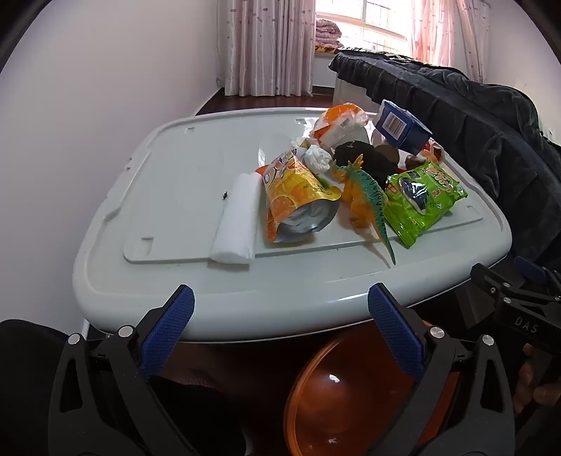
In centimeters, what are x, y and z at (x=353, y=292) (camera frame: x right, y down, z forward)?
(5.8, 5.2, 16.3)

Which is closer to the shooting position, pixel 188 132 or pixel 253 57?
pixel 188 132

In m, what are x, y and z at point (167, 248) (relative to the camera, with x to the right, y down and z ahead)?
(-0.113, 0.020, 0.191)

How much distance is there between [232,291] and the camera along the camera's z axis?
0.17 meters

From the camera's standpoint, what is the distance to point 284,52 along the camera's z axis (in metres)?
1.44

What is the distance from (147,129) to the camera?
0.68 m

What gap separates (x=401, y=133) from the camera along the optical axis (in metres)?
0.24

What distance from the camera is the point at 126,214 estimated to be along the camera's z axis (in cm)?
22.2

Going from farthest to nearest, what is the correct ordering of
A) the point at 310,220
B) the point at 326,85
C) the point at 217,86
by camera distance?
the point at 326,85 > the point at 217,86 > the point at 310,220

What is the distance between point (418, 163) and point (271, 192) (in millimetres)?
236

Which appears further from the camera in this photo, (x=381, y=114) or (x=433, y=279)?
(x=381, y=114)

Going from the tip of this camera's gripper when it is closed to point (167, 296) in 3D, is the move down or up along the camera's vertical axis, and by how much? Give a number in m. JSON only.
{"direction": "down", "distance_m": 0.023}

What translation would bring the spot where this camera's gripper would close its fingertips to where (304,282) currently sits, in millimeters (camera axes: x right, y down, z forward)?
(19, 11, 44)

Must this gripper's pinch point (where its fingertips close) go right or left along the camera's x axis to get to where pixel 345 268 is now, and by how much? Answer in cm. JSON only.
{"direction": "right", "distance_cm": 5.7}

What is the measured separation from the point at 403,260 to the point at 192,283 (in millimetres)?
200

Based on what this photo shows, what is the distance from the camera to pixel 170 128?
395 mm

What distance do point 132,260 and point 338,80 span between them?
1600 mm

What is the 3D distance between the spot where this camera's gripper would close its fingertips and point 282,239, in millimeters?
64

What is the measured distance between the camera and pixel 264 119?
41.2 centimetres

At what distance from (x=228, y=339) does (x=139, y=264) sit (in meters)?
0.12

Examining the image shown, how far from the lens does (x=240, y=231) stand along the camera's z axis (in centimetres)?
19.0

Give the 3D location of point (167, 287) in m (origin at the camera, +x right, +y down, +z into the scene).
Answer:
(-0.100, 0.052, 0.165)

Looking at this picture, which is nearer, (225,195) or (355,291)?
(355,291)

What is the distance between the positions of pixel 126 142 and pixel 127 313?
0.69 meters

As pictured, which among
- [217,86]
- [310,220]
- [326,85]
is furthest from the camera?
[326,85]

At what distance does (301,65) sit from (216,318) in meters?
2.10

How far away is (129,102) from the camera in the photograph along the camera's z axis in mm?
516
